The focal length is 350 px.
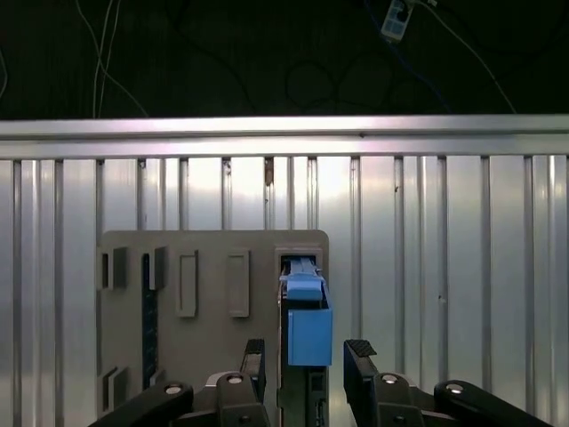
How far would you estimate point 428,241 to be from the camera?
323 mm

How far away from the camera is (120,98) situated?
1.176m

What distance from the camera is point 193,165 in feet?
1.079

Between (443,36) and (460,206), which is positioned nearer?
(460,206)

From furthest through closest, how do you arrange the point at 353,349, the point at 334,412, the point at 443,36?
the point at 443,36
the point at 334,412
the point at 353,349

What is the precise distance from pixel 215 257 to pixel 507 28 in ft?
4.335

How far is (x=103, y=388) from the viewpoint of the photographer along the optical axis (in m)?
0.297

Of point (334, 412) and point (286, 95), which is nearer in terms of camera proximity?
point (334, 412)

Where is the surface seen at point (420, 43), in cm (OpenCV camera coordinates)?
(44.9, -57.4, 114.3)

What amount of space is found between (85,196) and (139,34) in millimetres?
1077

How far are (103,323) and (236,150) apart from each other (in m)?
0.200

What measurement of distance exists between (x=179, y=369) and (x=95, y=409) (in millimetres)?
92

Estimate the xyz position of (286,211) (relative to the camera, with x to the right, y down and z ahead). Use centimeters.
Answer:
(0.3, -0.7, 32.6)

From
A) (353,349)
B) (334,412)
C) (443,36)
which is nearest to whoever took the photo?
(353,349)

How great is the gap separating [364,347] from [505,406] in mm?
57

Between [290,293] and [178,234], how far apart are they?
18.7 cm

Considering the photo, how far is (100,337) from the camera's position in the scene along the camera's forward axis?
1.075ft

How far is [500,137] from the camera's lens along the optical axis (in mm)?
323

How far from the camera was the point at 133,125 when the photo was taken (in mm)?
329

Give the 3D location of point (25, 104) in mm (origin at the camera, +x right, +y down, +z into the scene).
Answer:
(-882, -391, 1191)

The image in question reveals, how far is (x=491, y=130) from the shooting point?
0.321m

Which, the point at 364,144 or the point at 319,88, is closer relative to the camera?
the point at 364,144

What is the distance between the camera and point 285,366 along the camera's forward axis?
169 millimetres
